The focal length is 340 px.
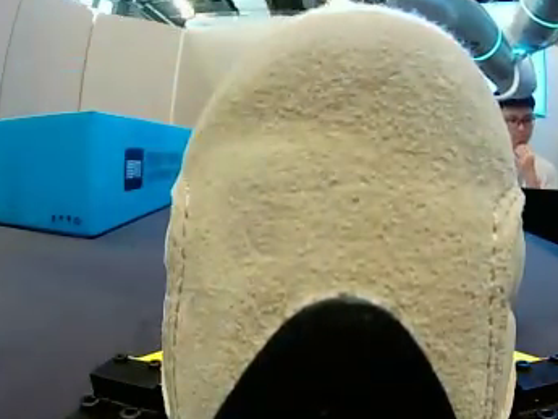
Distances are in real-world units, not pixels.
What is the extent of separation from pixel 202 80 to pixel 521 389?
278.2 cm

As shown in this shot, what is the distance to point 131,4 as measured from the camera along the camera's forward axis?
5.173 m

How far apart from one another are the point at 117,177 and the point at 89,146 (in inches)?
2.81

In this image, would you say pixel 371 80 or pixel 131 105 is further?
pixel 131 105

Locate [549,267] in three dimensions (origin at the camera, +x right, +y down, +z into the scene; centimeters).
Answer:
(30.5, 6.9, 29.8)

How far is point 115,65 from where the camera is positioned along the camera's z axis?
7.287 ft

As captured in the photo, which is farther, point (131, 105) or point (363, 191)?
point (131, 105)

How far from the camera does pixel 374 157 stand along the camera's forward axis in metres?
0.051

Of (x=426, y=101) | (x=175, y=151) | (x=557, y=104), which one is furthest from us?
(x=557, y=104)

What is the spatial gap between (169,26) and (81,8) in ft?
2.552

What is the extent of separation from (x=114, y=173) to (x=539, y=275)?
501mm

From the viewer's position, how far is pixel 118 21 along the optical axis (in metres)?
2.118

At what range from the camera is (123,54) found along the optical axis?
7.315ft

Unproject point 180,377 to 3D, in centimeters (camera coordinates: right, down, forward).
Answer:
(-1.9, 3.0, 5.5)

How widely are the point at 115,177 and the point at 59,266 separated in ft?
0.530

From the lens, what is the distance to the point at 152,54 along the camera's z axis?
2.381 m

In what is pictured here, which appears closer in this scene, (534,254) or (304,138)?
(304,138)

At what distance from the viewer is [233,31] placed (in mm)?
2463

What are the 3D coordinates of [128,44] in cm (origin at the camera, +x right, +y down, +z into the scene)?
(-120.6, -123.2, 223.1)

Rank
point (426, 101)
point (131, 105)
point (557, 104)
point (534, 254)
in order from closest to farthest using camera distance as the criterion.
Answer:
point (426, 101) < point (534, 254) < point (557, 104) < point (131, 105)

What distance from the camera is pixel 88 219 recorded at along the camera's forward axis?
350 millimetres

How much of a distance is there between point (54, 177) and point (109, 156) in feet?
0.248

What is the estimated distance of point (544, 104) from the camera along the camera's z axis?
1235mm
